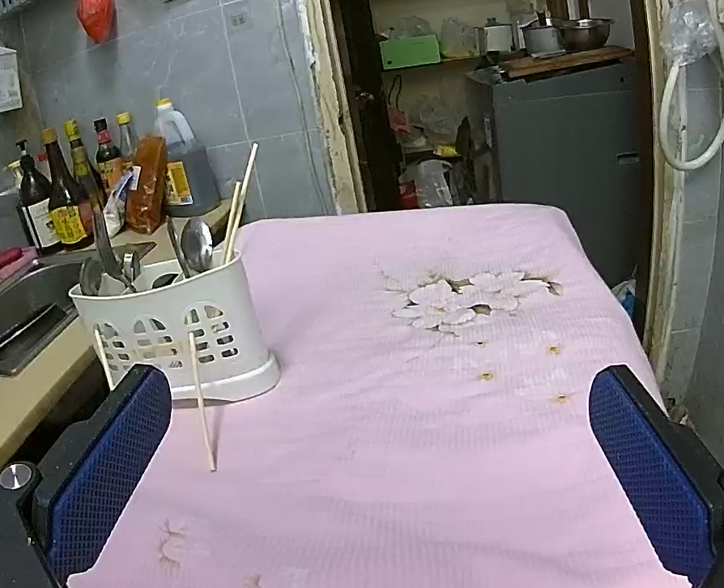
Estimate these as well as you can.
Tell me the distance from the camera to point (645, 73). Use mm. A rough figure will do. Write numbers in words. eight hundred seventy-three millimetres
How far is point (496, 183) from me, looking through this camera (mm)? A rough figure will do. Write numbers in words. one thousand four hundred seven millimetres
Depth estimate for point (221, 221), please. Use mm. A rough figure will do. Write numbers in words. nine hundred fifty-seven millimetres
